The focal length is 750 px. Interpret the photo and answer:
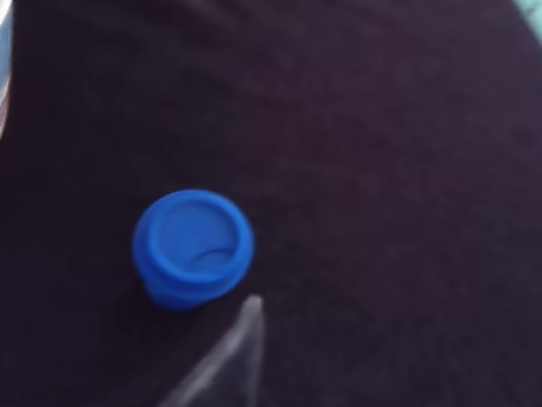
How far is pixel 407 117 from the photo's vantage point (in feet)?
1.113

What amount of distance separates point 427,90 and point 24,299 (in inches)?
7.62

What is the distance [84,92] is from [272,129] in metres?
0.074

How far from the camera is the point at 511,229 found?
1.088 ft

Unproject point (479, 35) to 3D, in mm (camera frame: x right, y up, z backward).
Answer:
(107, 86, -374)

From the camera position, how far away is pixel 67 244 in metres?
0.276

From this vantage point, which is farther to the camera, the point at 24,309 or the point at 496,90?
the point at 496,90

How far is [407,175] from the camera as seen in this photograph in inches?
12.88

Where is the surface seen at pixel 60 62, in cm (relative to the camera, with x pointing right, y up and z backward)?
(-8.0, 5.5, -30.2)

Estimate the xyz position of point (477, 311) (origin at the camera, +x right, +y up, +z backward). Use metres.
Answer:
(0.086, -0.045, -0.310)

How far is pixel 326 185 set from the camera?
12.34 inches

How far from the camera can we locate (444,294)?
0.310m

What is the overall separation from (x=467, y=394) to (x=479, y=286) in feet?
0.150

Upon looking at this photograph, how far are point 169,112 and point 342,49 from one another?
0.292 ft

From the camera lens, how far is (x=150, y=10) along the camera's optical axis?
1.059 ft

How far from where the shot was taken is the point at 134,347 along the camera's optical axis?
26.9cm

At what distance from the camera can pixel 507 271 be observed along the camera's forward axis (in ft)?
1.057

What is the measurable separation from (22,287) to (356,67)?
16.7 centimetres

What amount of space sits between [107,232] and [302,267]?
0.073 metres
